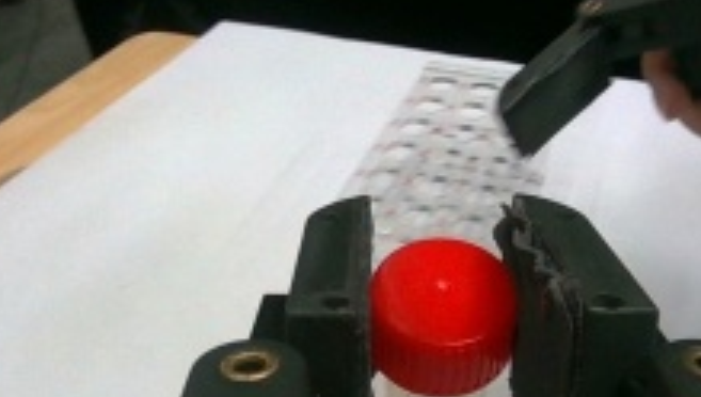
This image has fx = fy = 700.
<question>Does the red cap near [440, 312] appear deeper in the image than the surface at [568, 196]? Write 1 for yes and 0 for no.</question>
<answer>0</answer>
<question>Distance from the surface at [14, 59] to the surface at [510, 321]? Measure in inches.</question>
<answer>88.5 in</answer>
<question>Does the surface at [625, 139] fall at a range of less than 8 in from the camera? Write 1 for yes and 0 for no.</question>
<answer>0</answer>
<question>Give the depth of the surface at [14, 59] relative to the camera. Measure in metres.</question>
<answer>2.066 m</answer>
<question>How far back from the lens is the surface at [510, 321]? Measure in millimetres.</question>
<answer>92 mm</answer>
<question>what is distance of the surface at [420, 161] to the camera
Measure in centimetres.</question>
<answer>45.7 cm</answer>
